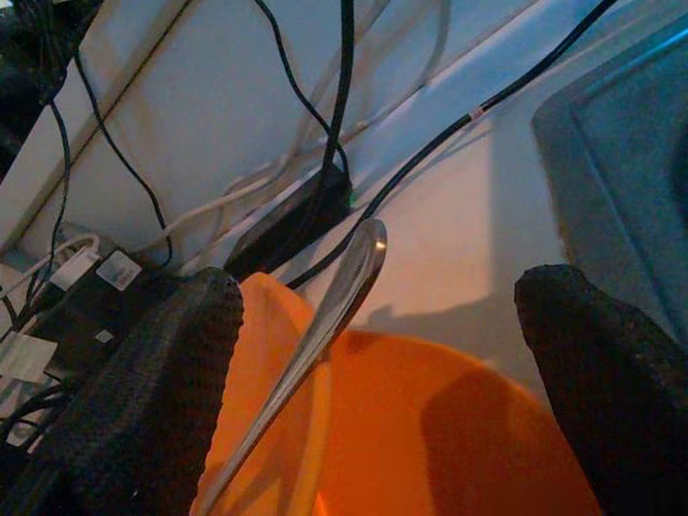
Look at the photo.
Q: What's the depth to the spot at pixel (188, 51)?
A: It's about 12.8 inches away.
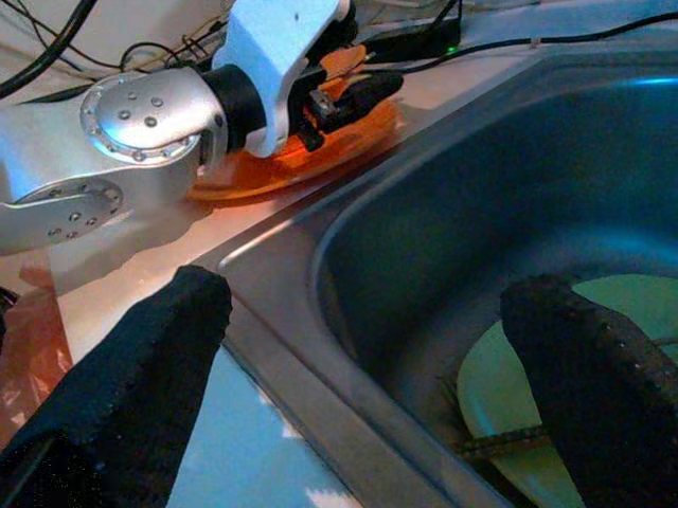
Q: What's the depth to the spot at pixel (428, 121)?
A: It's about 14.8 inches away.
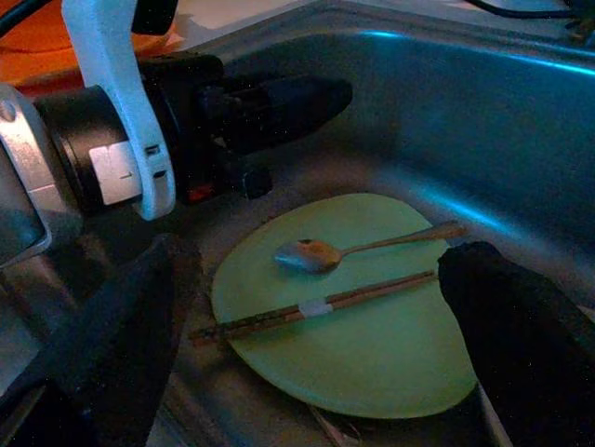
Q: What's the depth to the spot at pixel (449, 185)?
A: It's about 15.1 inches away.
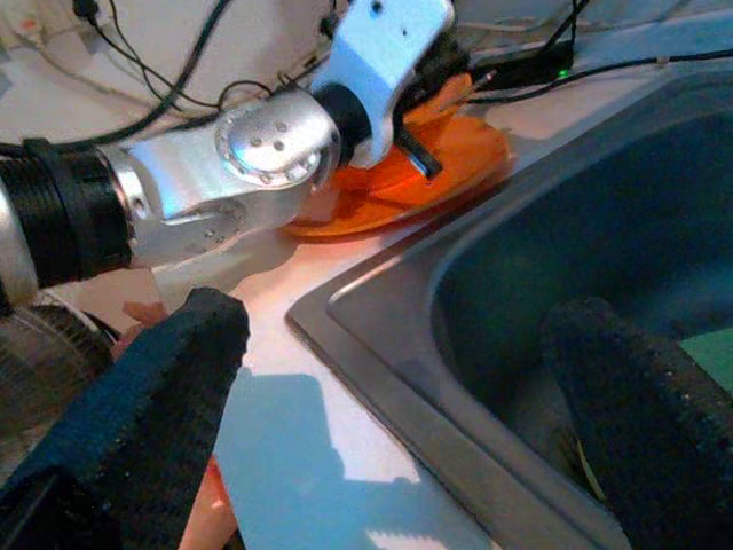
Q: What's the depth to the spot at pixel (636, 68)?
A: It's about 18.3 inches away.
